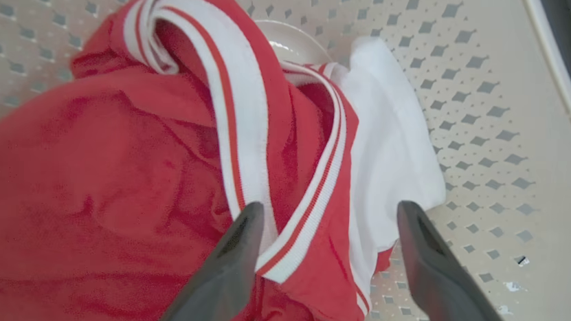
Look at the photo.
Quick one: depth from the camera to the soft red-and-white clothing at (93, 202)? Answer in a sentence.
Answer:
The camera sees the soft red-and-white clothing at (93, 202) at a depth of 16.4 centimeters.
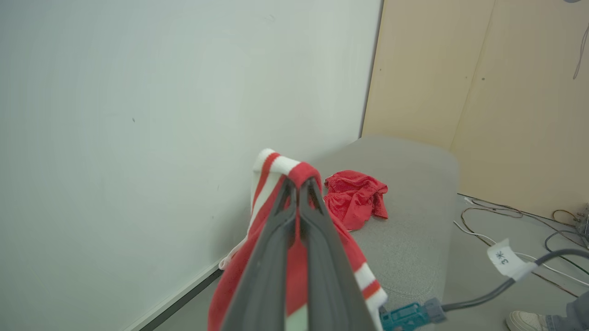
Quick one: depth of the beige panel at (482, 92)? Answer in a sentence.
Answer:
The camera sees the beige panel at (482, 92) at a depth of 119.9 centimeters.
